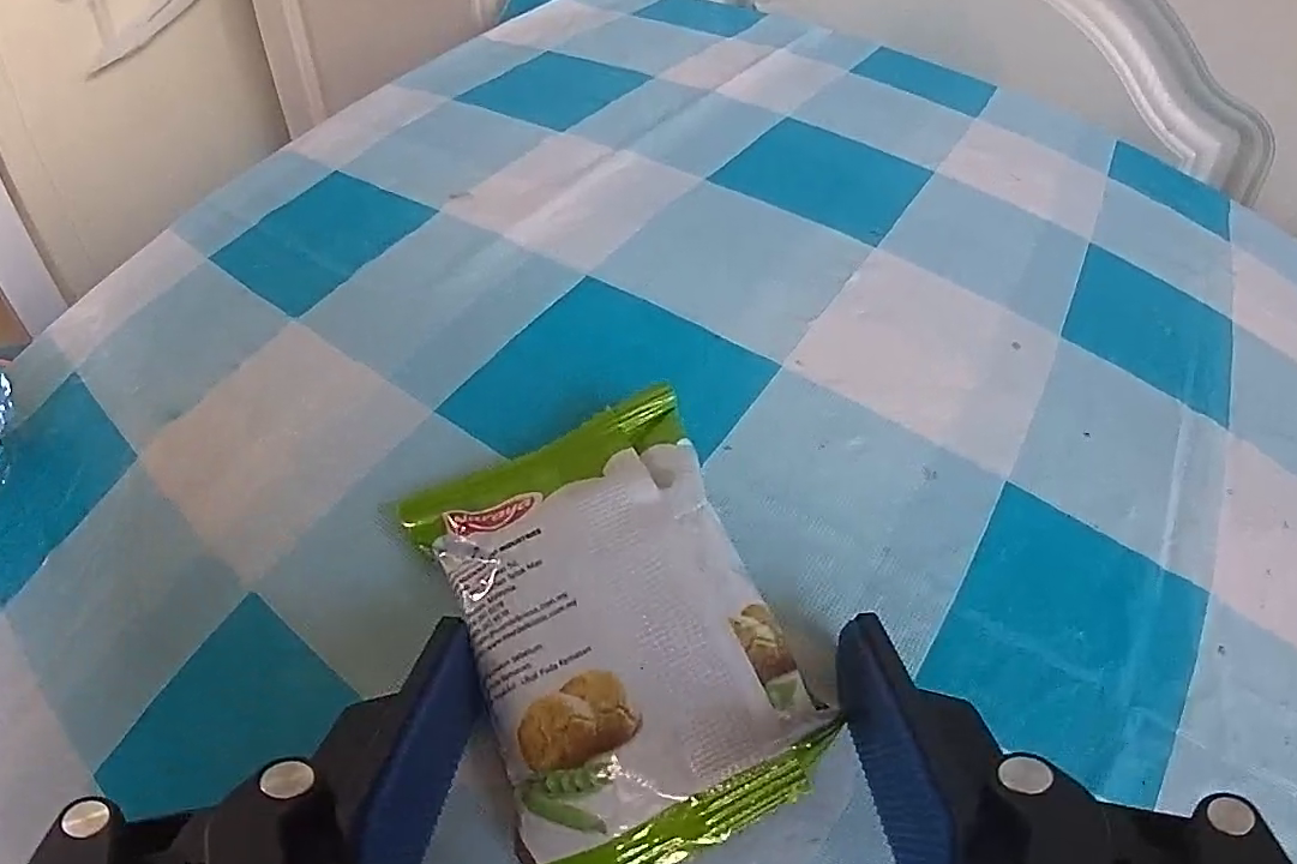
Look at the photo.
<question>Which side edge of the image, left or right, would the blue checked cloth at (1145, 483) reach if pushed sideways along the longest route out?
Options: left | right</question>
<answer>left</answer>
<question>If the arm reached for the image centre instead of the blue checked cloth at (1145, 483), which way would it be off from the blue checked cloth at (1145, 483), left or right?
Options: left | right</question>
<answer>left</answer>
